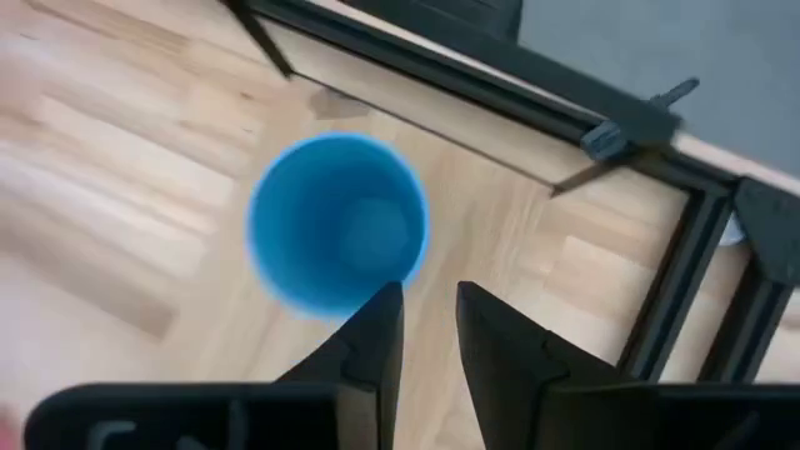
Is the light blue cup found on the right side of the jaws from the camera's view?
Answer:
no
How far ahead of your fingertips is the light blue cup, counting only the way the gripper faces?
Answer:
6.3 in
